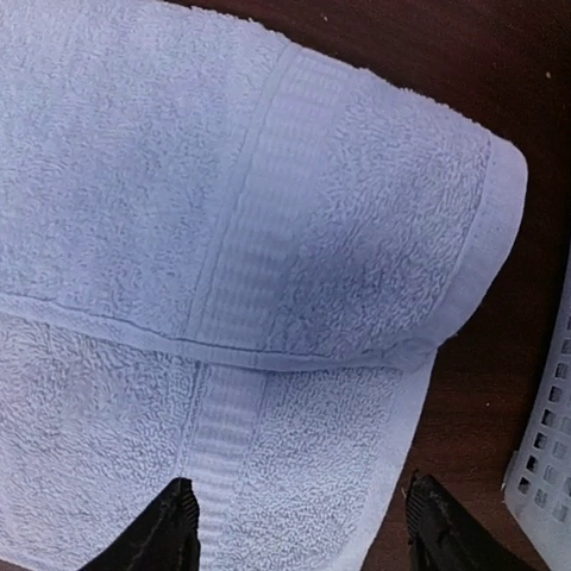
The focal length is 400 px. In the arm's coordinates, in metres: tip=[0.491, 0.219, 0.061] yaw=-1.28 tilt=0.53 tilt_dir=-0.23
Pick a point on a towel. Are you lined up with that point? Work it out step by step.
Towel: pixel (202, 246)
Going straight down, the gripper lands at: (272, 448)
Offset right in the image ≈ -0.022 m
Offset up in the image ≈ 0.067 m
Image right, in the arm's axes = (cos(yaw), sin(yaw)) = (cos(-1.28), sin(-1.28)) = (0.287, -0.958)
Image up, in the arm's axes = (-sin(yaw), cos(yaw)) = (0.958, 0.287)
Move = offset right · image right + offset up · image up = -0.022 · (0.287, -0.958) + 0.067 · (0.958, 0.287) = (0.058, 0.040) m
Goal = tip + move = (0.491, 0.219) + (0.058, 0.040) = (0.549, 0.259) m
Distance to move = √(0.058² + 0.040²) = 0.070 m
Lined up (within 0.02 m)? 0.070 ≥ 0.02, so no
